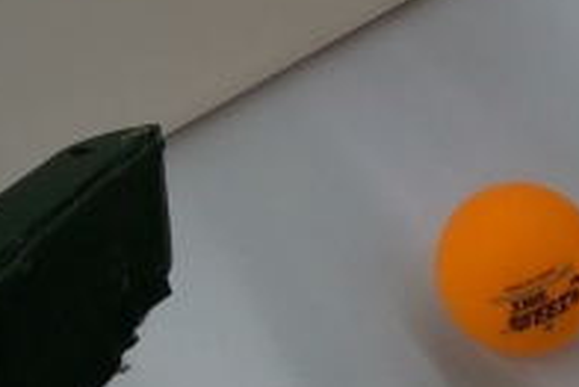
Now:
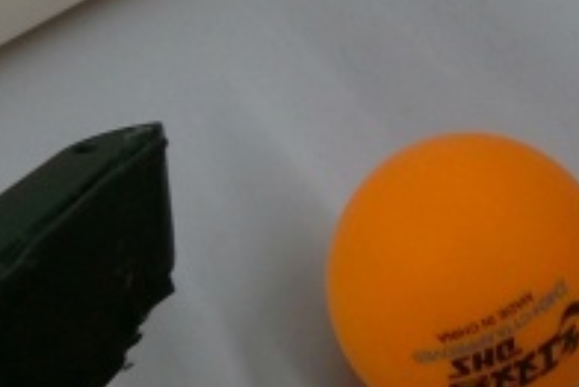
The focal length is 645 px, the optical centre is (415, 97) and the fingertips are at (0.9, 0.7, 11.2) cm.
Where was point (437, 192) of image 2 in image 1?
[502, 213]
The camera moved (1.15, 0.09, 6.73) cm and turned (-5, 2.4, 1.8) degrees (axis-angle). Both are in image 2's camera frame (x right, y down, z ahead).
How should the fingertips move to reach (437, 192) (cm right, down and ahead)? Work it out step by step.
In image 1: (502, 213)
Lens distortion: small
Corrected for the turn = (502, 213) rotated by (5, -2.4, -1.8) degrees = (476, 153)
Disparity in x = 476 - 437 = 39 px
Pixels from centre = 476 - 415 = 61 px
Depth = (focal length × move right - pixels from centre × move ahead) / disparity = (645 × 1.15 - 61 × 6.73) / 39 = (741.75 - 410.53) / 39 = 331.22 / 39 = 8.5 cm
Right of the camera = (x - centre x) × depth / focal length = (437 - 415) × 8.5 / 645 = 0.3 cm
Down from the camera = (y - centre y) × depth / focal length = (192 - 97) × 8.5 / 645 = 1.3 cm
From the fingertips = (right, down, depth) - fingertips = (0.3, 1.3, 8.5) - (0.9, 0.7, 11.2) = (-0.6, 0.6, -2.7) cm
Would closing now pinch that exact spot? maybe
